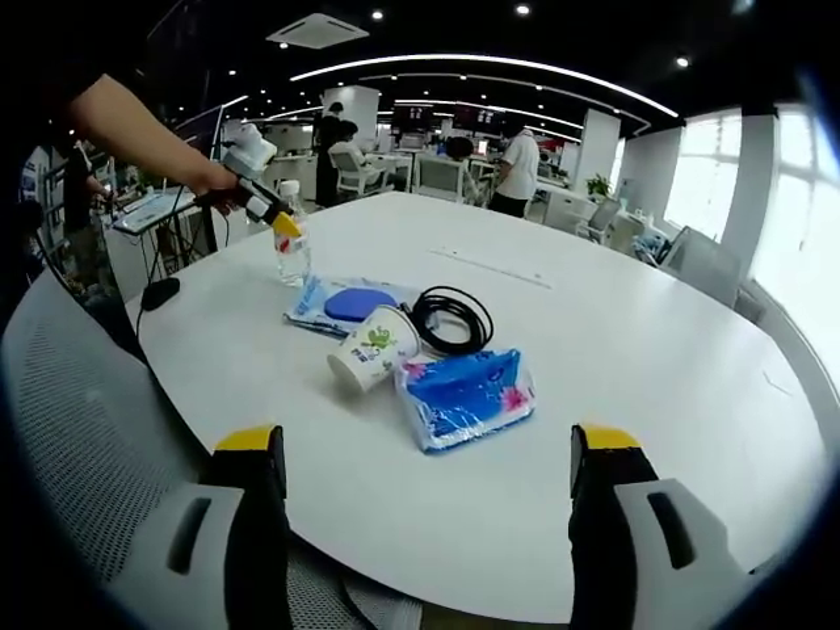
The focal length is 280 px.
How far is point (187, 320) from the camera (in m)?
0.324
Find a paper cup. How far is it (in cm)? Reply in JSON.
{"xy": [383, 341], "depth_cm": 27.2}
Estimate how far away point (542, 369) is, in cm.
33.8
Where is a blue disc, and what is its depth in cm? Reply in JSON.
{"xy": [351, 305], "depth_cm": 39.4}
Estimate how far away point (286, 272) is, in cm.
42.8
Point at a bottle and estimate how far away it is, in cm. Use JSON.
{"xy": [293, 248], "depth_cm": 40.3}
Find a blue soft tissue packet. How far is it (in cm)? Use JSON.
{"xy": [462, 399], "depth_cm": 26.4}
